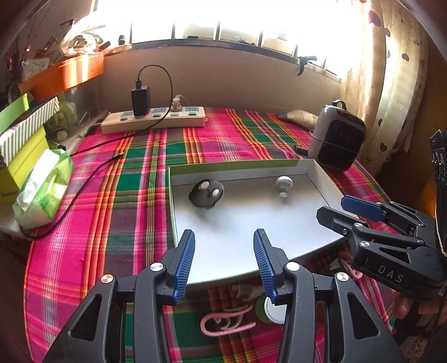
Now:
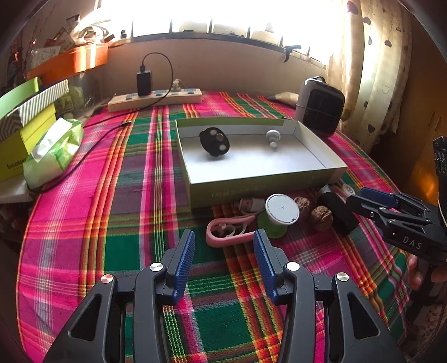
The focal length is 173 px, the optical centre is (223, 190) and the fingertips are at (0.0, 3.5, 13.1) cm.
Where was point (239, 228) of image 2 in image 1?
[234, 319]
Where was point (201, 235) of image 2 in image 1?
[195, 325]
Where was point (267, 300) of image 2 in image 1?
out of view
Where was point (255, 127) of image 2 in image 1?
[264, 170]
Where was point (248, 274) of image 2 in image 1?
[239, 356]
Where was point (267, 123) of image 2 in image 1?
[278, 164]
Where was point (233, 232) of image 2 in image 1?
[228, 324]
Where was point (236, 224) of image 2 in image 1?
[232, 317]
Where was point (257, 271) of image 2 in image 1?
[249, 353]
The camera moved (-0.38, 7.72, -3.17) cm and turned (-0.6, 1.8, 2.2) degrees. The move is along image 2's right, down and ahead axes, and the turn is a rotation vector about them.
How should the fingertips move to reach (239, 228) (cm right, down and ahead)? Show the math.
In image 1: (234, 319)
Lens distortion: too large to triangulate
Depth by eye ≈ 15.4 cm
Right of the camera = (x - centre x) × depth / focal length = (239 - 223) × 15.4 / 173 = 1.4 cm
Down from the camera = (y - centre y) × depth / focal length = (228 - 190) × 15.4 / 173 = 3.4 cm
From the fingertips = (right, down, depth) - fingertips = (1.4, 3.4, 15.4) - (0.0, 3.5, 13.1) = (1.4, -0.1, 2.3) cm
Between the fingers? no
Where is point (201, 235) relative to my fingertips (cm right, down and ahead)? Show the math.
In image 1: (195, 325)
Lens distortion: too large to triangulate
Depth by eye ≈ 15.5 cm
Right of the camera ≈ -2.0 cm
Down from the camera ≈ 4.2 cm
From the fingertips = (right, down, depth) - fingertips = (-2.0, 4.2, 15.5) - (0.0, 3.5, 13.1) = (-2.0, 0.7, 2.4) cm
Between the fingers? no
